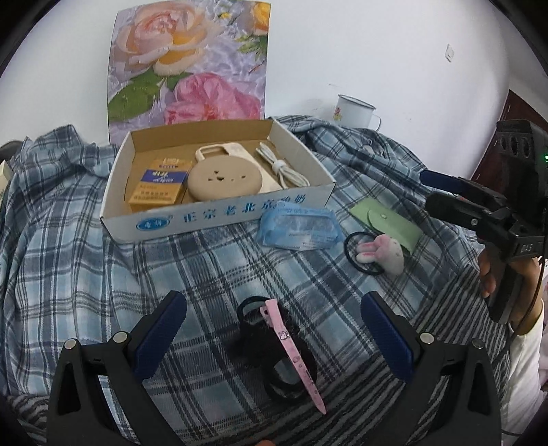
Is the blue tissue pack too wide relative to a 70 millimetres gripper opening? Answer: no
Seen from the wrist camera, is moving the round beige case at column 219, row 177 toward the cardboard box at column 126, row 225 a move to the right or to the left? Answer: left
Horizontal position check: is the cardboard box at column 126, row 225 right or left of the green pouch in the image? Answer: left
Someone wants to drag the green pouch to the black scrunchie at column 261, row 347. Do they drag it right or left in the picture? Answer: left
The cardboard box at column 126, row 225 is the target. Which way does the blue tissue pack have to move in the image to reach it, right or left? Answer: left
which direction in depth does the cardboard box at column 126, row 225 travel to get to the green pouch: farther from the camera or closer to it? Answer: farther
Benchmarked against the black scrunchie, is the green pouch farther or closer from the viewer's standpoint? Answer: farther
